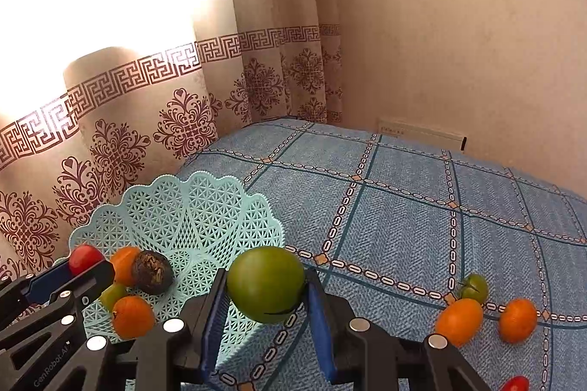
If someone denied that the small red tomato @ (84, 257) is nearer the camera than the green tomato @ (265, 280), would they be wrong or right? Right.
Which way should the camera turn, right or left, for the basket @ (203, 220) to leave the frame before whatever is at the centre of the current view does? Right.
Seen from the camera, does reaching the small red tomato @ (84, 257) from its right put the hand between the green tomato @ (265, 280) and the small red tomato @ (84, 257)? Yes.
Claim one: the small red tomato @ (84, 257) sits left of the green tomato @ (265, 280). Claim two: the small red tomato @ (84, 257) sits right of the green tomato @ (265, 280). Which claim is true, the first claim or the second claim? The first claim.
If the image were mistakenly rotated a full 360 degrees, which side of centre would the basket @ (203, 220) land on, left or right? Left.
